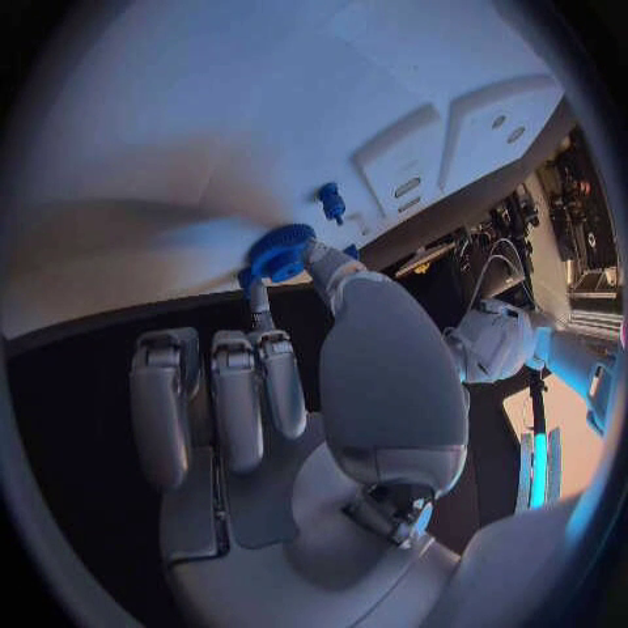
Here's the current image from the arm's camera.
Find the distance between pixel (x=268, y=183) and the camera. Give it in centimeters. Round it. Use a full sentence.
Pixel (x=268, y=183) has a depth from the camera of 8 cm.
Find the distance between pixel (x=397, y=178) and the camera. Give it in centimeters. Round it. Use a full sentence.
Pixel (x=397, y=178) has a depth from the camera of 10 cm.
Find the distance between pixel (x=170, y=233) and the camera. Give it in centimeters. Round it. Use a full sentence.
Pixel (x=170, y=233) has a depth from the camera of 8 cm.
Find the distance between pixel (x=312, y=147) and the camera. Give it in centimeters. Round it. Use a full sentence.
Pixel (x=312, y=147) has a depth from the camera of 7 cm.
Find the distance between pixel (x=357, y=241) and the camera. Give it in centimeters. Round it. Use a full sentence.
Pixel (x=357, y=241) has a depth from the camera of 22 cm.
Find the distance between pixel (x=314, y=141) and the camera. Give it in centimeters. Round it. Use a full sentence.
Pixel (x=314, y=141) has a depth from the camera of 7 cm.
